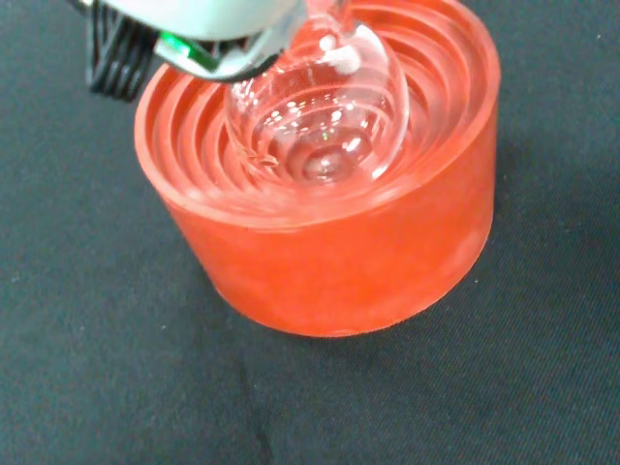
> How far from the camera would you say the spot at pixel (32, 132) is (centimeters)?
About 25.3 centimeters.
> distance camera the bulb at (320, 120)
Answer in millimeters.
About 151 millimeters.
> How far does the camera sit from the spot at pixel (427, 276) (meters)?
About 0.152 meters.
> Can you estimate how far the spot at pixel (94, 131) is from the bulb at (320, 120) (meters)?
About 0.133 meters.
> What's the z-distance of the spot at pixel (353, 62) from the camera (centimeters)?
About 14.7 centimeters.
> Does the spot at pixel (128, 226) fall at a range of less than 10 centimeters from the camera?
No.
